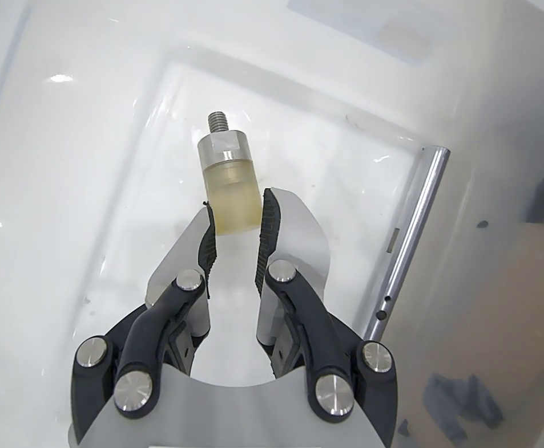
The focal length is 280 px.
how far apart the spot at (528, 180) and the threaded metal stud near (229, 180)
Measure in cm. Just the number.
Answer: 13.0
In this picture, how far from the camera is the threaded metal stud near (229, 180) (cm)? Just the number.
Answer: 11.8
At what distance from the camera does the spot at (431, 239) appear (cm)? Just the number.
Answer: 16.6
